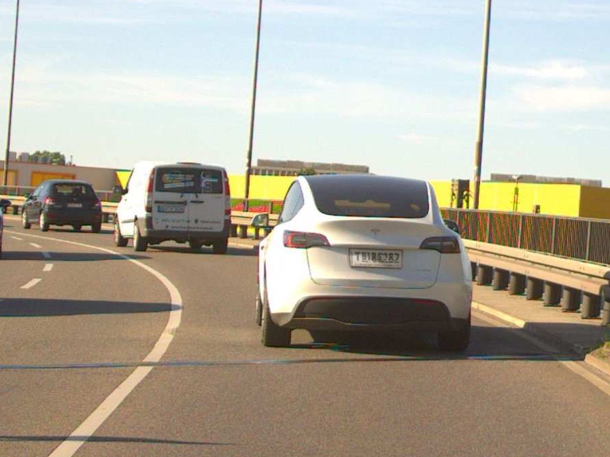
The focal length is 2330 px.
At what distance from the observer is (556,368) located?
19.8 metres

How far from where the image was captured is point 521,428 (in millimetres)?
14951

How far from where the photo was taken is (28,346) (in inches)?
817

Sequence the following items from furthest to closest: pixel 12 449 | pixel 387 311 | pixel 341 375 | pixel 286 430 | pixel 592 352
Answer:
pixel 592 352 > pixel 387 311 > pixel 341 375 > pixel 286 430 > pixel 12 449

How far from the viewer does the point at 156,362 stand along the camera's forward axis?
19.6m

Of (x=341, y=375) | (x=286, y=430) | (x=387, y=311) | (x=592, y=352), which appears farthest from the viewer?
(x=592, y=352)

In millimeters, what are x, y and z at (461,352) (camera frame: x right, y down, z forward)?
(1436, 1131, 21343)

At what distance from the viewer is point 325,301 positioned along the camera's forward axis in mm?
20133

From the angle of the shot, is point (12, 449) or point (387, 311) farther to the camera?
point (387, 311)

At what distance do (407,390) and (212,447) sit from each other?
12.7 feet

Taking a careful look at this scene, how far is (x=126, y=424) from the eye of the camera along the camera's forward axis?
14.7m

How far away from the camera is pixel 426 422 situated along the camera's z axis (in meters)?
15.1

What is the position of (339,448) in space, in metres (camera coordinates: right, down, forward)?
(0.21, 1.28, 13.68)

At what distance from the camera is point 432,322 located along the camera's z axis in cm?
2031

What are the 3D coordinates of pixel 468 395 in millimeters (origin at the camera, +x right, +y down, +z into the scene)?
(1210, 1225, 17168)

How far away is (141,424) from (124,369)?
12.9 feet

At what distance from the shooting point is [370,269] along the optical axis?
20.3 m

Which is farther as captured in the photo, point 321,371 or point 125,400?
point 321,371

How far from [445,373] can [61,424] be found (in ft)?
17.5

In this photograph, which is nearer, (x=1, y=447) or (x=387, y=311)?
(x=1, y=447)

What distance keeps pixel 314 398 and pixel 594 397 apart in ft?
7.23

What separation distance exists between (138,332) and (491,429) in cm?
854

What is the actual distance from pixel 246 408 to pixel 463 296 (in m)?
4.85
